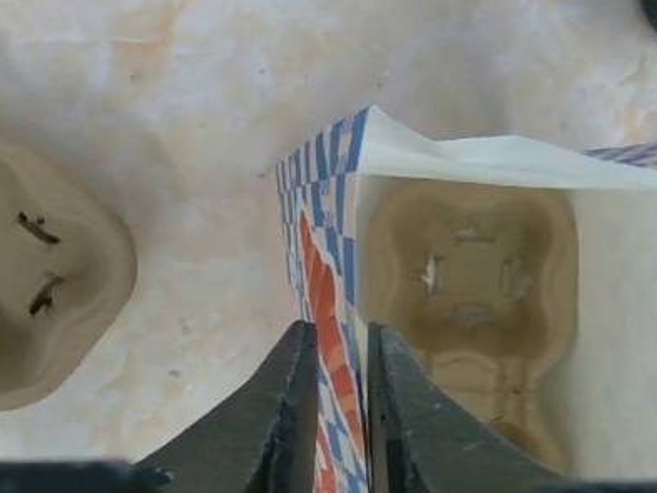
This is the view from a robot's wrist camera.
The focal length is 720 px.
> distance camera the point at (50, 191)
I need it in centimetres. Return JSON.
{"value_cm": 30.9}
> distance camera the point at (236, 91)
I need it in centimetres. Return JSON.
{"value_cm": 39.0}
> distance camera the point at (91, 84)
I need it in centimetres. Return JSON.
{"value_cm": 37.5}
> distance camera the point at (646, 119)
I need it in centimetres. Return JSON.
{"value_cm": 43.9}
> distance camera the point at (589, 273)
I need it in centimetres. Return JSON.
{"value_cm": 34.1}
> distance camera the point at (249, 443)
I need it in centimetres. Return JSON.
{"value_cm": 8.5}
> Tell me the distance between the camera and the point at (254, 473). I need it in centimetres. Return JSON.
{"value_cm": 7.5}
